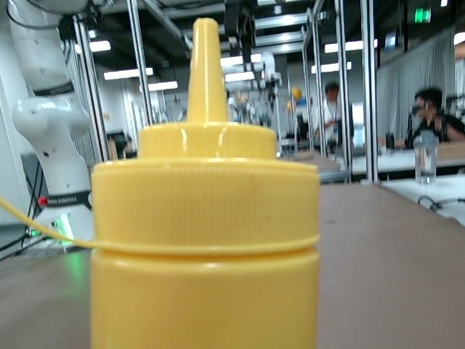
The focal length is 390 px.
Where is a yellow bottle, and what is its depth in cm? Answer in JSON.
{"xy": [205, 281], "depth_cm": 7.9}
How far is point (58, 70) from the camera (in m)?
0.981
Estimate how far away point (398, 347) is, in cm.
43.4
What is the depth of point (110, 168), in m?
0.084
